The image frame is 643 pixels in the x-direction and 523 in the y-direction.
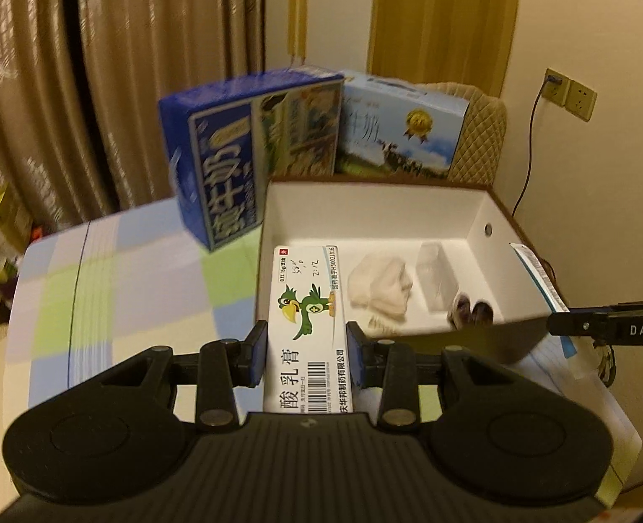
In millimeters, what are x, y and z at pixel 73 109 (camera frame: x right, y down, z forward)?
(-1023, -624, 872)

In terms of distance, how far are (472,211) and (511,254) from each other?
0.364ft

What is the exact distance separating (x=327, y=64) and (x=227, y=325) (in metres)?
0.696

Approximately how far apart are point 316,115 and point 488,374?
0.463 meters

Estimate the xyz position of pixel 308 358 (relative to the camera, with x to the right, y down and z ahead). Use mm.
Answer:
(-6, 43, 134)

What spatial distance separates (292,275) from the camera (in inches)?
6.41

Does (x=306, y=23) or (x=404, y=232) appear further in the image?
(x=306, y=23)

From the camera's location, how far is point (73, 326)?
33.3 cm

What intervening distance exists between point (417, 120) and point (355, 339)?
0.461 metres

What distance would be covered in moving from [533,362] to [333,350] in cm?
37.9

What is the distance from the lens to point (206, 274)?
16.90 inches

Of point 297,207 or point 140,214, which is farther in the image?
point 140,214

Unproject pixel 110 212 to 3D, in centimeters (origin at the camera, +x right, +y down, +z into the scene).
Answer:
(-104.3, -23.9, 127.7)

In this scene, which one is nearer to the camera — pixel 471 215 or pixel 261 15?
pixel 471 215

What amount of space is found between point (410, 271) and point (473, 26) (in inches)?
26.32

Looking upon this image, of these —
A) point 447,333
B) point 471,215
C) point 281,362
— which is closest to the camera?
point 281,362

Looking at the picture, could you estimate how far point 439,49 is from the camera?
579 millimetres

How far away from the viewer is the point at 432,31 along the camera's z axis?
539 millimetres

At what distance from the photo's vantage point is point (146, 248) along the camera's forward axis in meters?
0.455

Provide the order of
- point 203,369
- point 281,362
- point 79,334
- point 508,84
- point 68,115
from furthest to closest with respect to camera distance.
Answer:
point 68,115 > point 508,84 > point 79,334 > point 281,362 > point 203,369

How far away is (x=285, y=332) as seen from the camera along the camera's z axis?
14.2 centimetres

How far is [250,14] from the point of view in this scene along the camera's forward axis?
0.959 meters

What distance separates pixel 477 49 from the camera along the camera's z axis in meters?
0.611
